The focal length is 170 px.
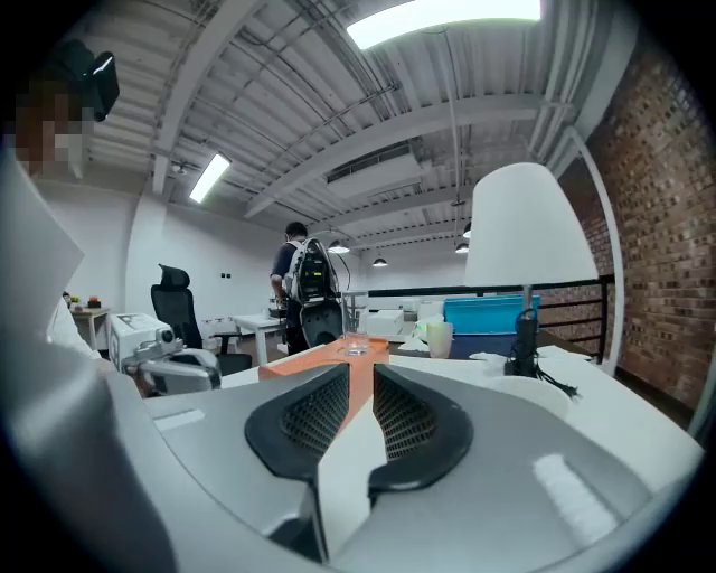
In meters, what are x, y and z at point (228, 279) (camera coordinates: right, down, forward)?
(-2.792, -0.063, 3.077)

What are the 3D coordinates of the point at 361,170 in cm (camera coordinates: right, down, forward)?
(3.2, -160.4, 217.1)

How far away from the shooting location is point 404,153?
6.116 feet

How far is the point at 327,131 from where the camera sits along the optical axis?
5.767ft

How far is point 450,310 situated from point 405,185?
99.89 inches

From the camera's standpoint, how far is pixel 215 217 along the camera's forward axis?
9.077 ft

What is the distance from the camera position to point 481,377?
289mm

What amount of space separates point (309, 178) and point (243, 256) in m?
2.390

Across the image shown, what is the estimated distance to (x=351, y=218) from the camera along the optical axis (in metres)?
4.076

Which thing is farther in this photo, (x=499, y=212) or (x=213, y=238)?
(x=213, y=238)

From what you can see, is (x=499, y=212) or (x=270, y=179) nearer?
(x=499, y=212)

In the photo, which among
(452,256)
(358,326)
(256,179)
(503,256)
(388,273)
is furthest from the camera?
(388,273)

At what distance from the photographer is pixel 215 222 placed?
2.780 metres

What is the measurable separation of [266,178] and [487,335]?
3.619 meters

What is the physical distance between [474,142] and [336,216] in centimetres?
346.1

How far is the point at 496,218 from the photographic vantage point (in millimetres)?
190

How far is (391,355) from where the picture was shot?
49.4 centimetres

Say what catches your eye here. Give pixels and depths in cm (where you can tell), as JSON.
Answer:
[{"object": "blue bin", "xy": [488, 313], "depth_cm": 59.6}, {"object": "person", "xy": [280, 262]}, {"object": "white lamp", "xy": [526, 242]}]
